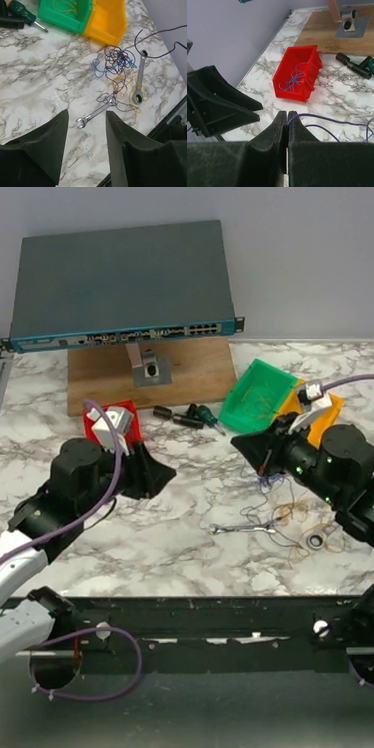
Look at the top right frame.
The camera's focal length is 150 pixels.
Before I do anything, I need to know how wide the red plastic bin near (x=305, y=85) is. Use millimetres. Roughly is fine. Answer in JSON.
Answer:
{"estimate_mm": 131}
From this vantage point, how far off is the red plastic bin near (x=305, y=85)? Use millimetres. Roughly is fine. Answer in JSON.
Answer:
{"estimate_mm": 451}
